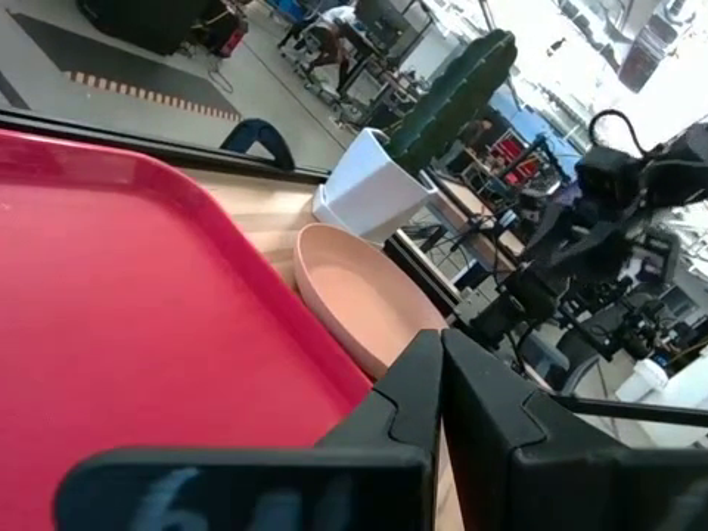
Distance of the surface at (160, 83) from the lens? No need to be exact.
Answer: ~121 inches.
What's the distance between the surface at (121, 22) and the surface at (160, 83)? No need to be exact.
Answer: ~20 inches.
what is distance between the surface at (11, 245) and the surface at (568, 424)
No need to be exact.
Answer: ~13 inches.
From the camera's point of view, is the surface at (121, 22) more than 300 inches away? True or false?
Answer: False.
farther from camera: the surface at (238, 24) or the surface at (313, 434)?
Answer: The surface at (238, 24).
The surface at (568, 424) and the surface at (11, 245): which of them is farther from the lens?
Answer: The surface at (11, 245).
Calculate the distance from the surface at (313, 434) to the surface at (516, 295). No need to be exact.
Answer: ~18 inches.
Please tell me the depth of the surface at (516, 295) as seen from the camera. No need to be exact.
Answer: ~28 inches.
